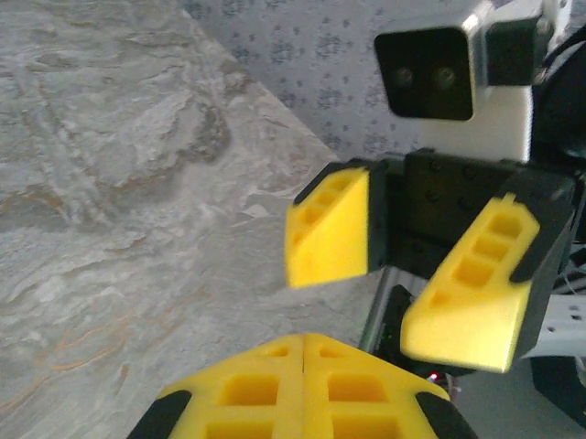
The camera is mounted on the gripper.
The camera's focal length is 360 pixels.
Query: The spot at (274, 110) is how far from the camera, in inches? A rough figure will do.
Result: Depth: 23 in.
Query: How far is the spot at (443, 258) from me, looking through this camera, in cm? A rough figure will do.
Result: About 18 cm from the camera.
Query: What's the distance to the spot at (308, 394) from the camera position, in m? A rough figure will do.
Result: Close to 0.06 m.
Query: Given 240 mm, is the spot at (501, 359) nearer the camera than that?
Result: yep
